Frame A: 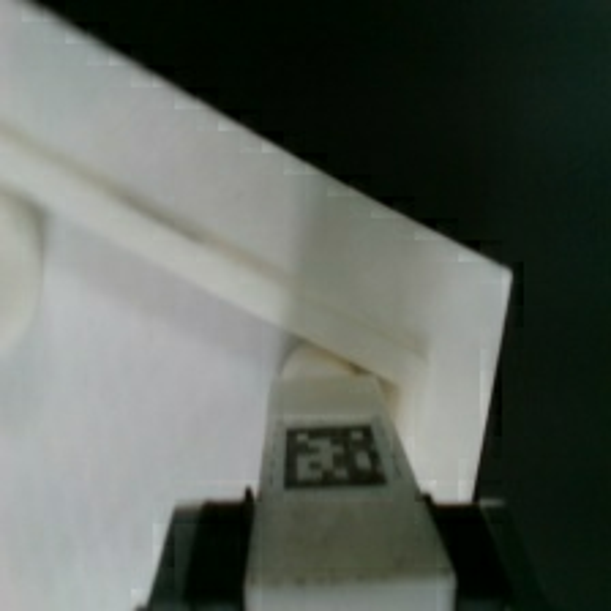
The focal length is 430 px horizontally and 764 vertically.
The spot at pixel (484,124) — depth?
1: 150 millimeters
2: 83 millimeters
1
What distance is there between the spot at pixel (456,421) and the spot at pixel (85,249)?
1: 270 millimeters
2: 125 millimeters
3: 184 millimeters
2
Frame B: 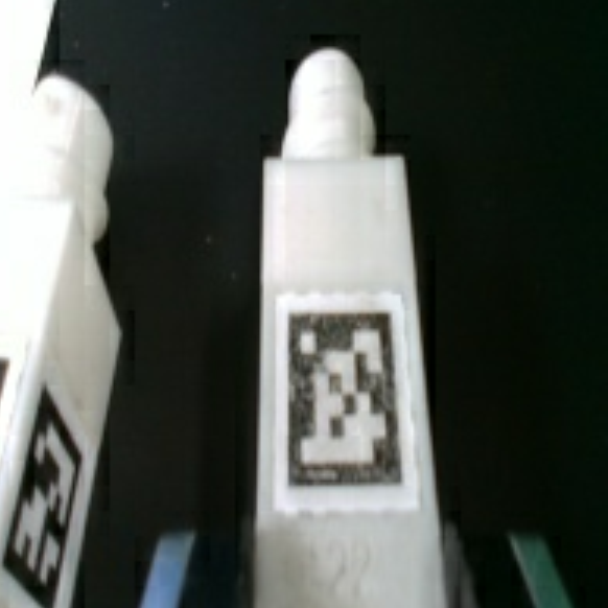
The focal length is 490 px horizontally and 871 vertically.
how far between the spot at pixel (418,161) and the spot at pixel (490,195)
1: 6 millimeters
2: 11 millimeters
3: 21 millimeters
3
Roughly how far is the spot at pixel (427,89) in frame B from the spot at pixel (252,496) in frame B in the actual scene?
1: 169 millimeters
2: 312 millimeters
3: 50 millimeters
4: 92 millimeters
4
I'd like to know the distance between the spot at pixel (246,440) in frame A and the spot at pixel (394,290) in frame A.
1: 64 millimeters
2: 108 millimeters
1
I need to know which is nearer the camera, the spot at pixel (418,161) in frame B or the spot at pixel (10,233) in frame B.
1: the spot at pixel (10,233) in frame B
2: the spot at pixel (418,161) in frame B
1
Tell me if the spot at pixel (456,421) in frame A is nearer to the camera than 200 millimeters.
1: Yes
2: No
1
